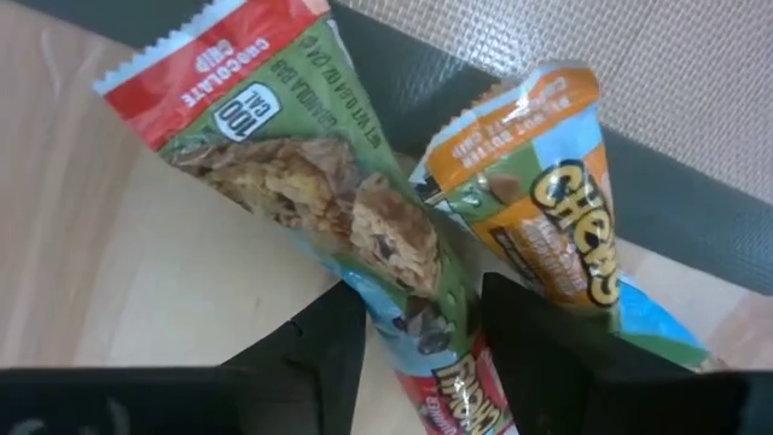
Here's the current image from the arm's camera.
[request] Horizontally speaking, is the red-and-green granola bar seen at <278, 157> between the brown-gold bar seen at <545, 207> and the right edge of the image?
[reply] no
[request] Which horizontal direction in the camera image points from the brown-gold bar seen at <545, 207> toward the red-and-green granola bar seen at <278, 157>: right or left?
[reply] left
